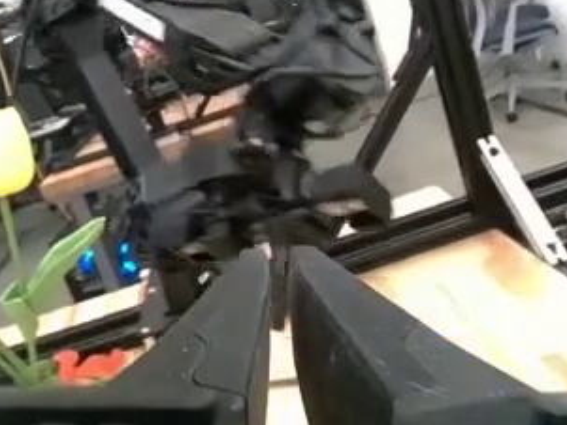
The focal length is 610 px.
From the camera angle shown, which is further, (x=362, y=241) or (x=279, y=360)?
(x=362, y=241)

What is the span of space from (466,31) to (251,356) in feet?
2.12

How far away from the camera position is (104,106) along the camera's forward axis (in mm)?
646

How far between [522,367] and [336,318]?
0.47 metres

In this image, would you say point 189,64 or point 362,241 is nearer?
point 189,64

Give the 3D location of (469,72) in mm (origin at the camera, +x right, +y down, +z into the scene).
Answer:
(197, -150, 660)

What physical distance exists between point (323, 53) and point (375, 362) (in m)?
0.40

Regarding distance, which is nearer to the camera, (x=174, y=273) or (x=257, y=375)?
(x=257, y=375)

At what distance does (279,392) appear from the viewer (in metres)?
0.55

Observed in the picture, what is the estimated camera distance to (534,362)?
500 mm

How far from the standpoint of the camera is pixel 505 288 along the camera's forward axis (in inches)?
23.87

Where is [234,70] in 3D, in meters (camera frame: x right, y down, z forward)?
(-0.040, -0.115, 0.487)

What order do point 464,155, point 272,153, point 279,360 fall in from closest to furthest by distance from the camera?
1. point 272,153
2. point 279,360
3. point 464,155

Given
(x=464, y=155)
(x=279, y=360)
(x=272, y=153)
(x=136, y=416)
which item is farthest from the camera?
(x=464, y=155)

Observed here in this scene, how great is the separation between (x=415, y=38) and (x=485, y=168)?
0.16 meters

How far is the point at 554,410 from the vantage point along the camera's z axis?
0.126 ft

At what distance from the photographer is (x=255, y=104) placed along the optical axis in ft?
1.58

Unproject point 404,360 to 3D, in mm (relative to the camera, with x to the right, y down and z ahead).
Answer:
(13, 16, 69)

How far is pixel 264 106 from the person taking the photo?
1.567 feet

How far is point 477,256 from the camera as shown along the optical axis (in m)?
0.68

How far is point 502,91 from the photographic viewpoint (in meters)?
3.73

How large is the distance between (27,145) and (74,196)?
1.64 metres
